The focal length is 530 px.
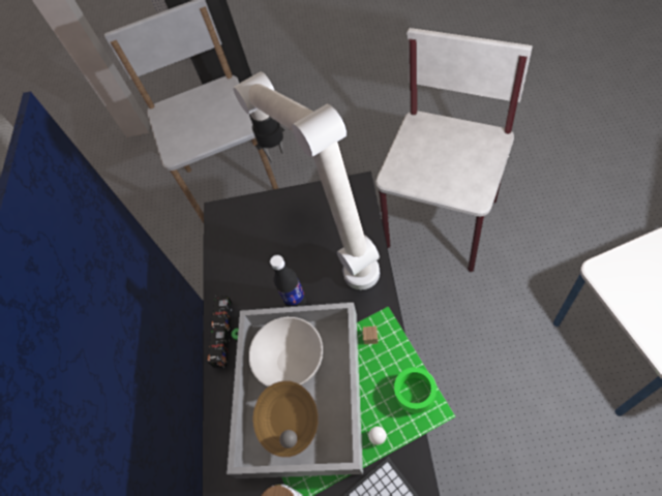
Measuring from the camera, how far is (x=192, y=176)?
2779 mm

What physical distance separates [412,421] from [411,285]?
3.473 feet

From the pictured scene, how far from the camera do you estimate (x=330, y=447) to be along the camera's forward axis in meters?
1.25

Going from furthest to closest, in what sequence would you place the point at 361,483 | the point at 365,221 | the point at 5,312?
the point at 365,221 → the point at 361,483 → the point at 5,312

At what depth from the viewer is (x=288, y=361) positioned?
1374 millimetres

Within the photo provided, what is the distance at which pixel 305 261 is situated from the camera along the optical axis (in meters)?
1.53

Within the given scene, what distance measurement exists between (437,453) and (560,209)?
120.7 cm

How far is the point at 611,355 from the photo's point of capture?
200.7 cm

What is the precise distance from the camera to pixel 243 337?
135.5 cm

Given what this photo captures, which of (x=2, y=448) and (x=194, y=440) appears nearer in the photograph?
(x=2, y=448)

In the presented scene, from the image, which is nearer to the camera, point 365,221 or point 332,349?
point 332,349

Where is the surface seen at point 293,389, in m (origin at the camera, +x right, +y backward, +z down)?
(-0.090, -1.251, 0.335)

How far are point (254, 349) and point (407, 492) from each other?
19.41 inches

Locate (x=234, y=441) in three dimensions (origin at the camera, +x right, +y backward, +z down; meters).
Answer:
(-0.224, -1.221, 0.449)

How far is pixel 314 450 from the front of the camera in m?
1.25

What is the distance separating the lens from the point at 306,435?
121.3cm

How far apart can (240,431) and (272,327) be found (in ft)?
0.87

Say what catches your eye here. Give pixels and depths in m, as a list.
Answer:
- bottle [288, 283]: 1.326 m
- plate [284, 415]: 1.253 m
- box [219, 332]: 1.403 m
